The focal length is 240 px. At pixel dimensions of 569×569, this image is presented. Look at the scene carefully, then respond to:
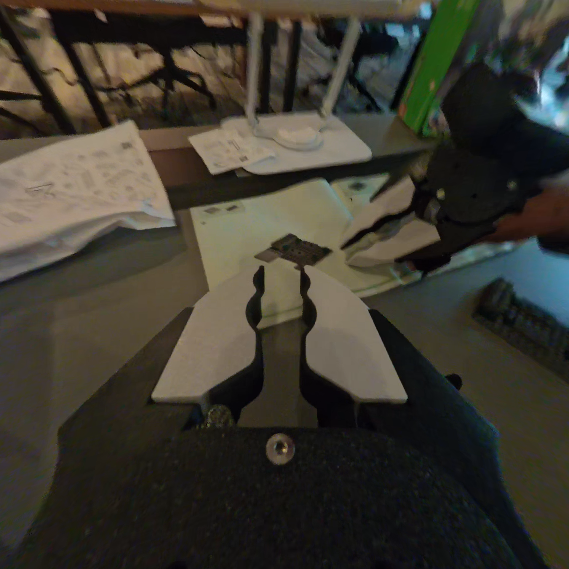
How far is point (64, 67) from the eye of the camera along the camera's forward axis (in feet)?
6.73

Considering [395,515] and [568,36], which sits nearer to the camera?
[395,515]

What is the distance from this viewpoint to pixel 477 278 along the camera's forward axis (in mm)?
276

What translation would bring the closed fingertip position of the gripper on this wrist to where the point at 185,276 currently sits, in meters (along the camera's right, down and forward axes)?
(-0.098, 0.002, 0.097)

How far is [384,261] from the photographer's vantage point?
0.23 metres

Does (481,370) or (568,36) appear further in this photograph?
(568,36)

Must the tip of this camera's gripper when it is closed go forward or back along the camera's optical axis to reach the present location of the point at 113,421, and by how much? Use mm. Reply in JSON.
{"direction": "back", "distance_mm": 87}

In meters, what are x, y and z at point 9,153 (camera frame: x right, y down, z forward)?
(-0.361, -0.171, 0.313)

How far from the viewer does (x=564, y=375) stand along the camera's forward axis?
8.60 inches

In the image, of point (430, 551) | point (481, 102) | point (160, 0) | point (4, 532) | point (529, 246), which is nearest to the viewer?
point (430, 551)

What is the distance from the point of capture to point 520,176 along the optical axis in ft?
0.54

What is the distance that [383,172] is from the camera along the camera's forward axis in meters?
0.38

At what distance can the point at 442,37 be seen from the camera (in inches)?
14.91

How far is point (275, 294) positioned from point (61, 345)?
0.18 metres

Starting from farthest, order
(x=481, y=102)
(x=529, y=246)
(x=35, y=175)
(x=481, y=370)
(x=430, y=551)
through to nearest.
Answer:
(x=529, y=246), (x=35, y=175), (x=481, y=370), (x=481, y=102), (x=430, y=551)

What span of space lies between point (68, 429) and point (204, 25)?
66.89 inches

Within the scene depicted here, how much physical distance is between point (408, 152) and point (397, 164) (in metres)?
0.05

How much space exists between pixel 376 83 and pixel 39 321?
10.987ft

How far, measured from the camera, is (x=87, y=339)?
7.81 inches

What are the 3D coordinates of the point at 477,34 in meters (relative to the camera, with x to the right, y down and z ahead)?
(0.285, -0.368, 0.352)

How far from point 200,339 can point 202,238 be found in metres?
0.21

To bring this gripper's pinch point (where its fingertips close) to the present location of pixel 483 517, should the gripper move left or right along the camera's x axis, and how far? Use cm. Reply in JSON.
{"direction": "right", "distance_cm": 3.7}

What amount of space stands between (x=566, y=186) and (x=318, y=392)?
0.25 metres

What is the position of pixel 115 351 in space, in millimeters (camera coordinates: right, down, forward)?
(-139, 55, 196)

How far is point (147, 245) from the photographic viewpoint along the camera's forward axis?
0.844 ft

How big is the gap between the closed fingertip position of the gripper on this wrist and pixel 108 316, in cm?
17.2

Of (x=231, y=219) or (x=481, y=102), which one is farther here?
(x=231, y=219)
